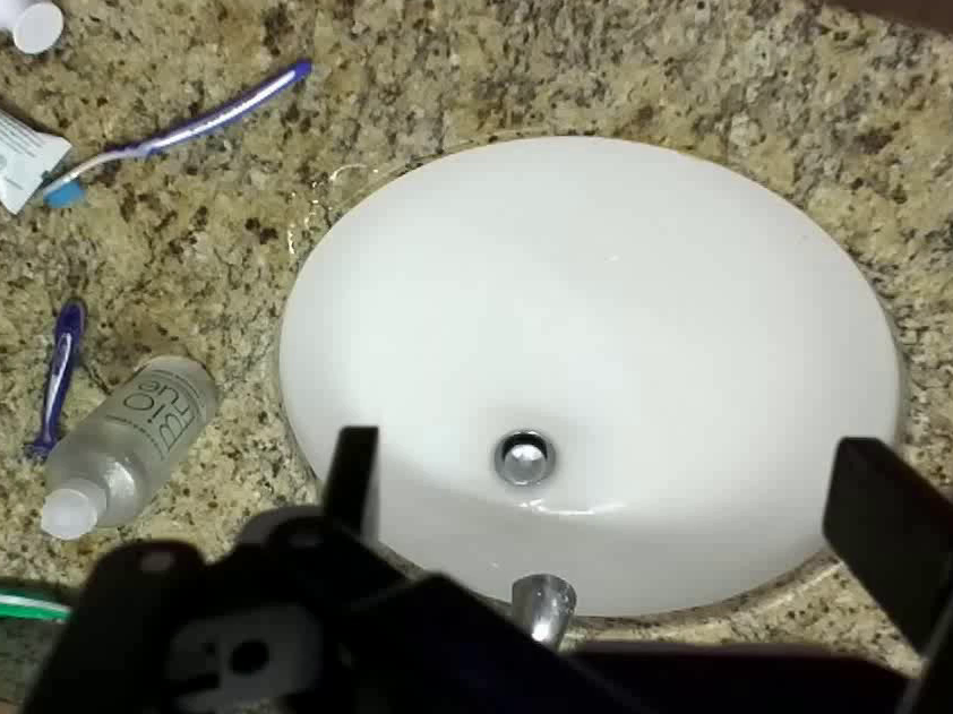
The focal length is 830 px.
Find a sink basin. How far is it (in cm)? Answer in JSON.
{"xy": [594, 293], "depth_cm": 52.2}
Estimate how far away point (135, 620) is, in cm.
9.5
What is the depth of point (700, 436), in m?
0.553
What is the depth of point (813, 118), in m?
0.464
